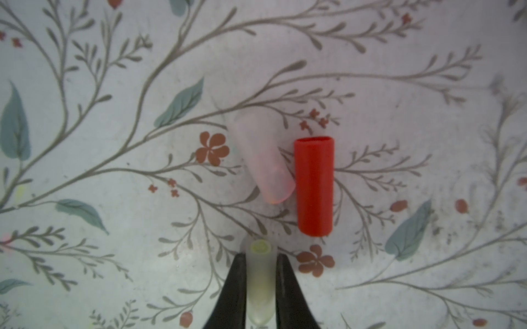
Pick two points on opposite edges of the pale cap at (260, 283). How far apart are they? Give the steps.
True size ≈ 1.1 cm
Endpoints: (246, 283), (275, 283)
Size in the image = 275 - 246 = 29 px
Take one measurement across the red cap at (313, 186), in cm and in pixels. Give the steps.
True size ≈ 1.5 cm
Endpoints: (295, 186), (333, 186)
Size in the image = 333 - 295 = 38 px
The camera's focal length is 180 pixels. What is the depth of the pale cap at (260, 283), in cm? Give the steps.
Distance = focal length × true size / size in the image = 180 × 1.1 / 29 = 6.8 cm
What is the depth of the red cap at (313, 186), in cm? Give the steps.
Distance = focal length × true size / size in the image = 180 × 1.5 / 38 = 7.1 cm
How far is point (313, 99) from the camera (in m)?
0.081
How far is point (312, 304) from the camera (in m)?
0.103
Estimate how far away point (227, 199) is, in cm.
9.1
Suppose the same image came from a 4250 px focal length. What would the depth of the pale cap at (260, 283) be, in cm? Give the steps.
Distance = focal length × true size / size in the image = 4250 × 1.1 / 29 = 161.2 cm
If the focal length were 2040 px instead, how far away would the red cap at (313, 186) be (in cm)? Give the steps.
Distance = focal length × true size / size in the image = 2040 × 1.5 / 38 = 80.5 cm
